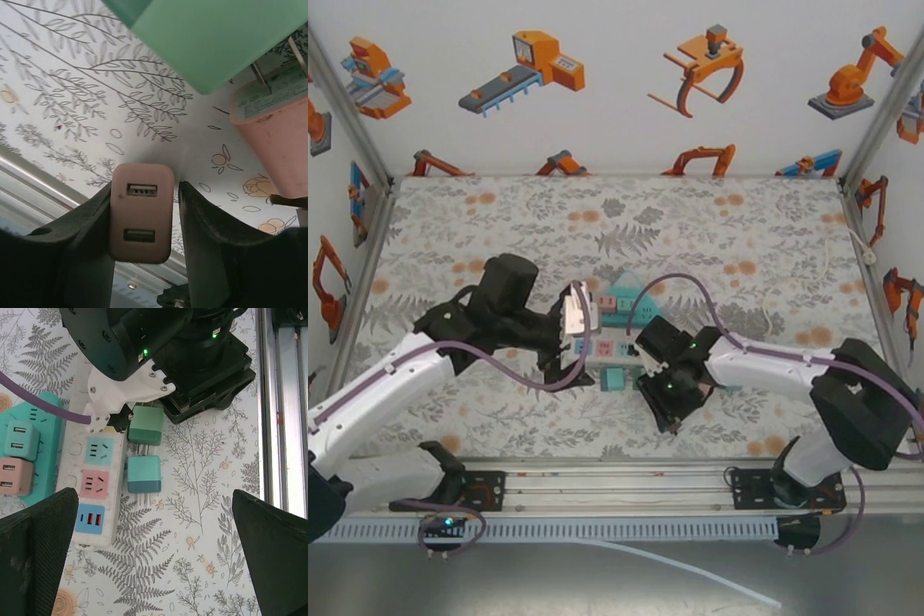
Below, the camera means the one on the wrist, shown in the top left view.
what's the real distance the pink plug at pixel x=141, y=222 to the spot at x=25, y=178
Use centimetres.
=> 12.1
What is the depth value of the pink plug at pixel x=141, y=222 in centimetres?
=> 11.0
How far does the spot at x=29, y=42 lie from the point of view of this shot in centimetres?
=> 11.3
